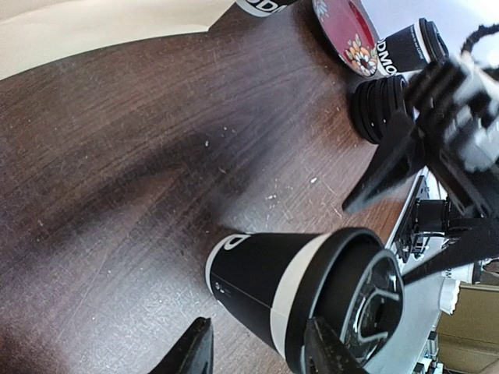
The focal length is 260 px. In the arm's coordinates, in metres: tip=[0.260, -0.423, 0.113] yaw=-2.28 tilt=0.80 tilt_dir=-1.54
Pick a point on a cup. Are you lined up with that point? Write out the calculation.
Cup: pixel (276, 280)
Going straight down, the gripper lands at: (171, 277)
Offset right in the picture ≈ 0.023 m
Offset up in the picture ≈ 0.015 m
Picture right, in the arm's axes = (cos(yaw), sin(yaw)) = (cos(-2.28), sin(-2.28)) = (-0.651, -0.759)
Picture up, in the arm's axes = (-sin(yaw), cos(yaw)) = (0.759, -0.651)
Move = offset right * picture right + offset up * picture up = 0.023 * (-0.651, -0.759) + 0.015 * (0.759, -0.651) = (-0.004, -0.027) m
Goal = tip + move = (0.260, -0.423) + (-0.004, -0.027) = (0.256, -0.450) m
Distance to move = sqrt((-0.004)^2 + (-0.027)^2) = 0.027 m
Lined up (within 0.02 m)? 0.027 >= 0.02, so no
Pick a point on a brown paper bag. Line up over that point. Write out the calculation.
Brown paper bag: pixel (125, 21)
Going straight down, the gripper lands at: (171, 277)
Offset right in the picture ≈ -0.055 m
Offset up in the picture ≈ 0.167 m
Picture right, in the arm's axes = (cos(yaw), sin(yaw)) = (cos(-2.28), sin(-2.28)) = (-0.651, -0.759)
Picture up, in the arm's axes = (-sin(yaw), cos(yaw)) = (0.759, -0.651)
Move = offset right * picture right + offset up * picture up = -0.055 * (-0.651, -0.759) + 0.167 * (0.759, -0.651) = (0.163, -0.067) m
Goal = tip + move = (0.260, -0.423) + (0.163, -0.067) = (0.423, -0.490) m
Distance to move = sqrt(0.163^2 + (-0.067)^2) = 0.176 m
Already lined up (within 0.02 m)? 0.176 >= 0.02, so no
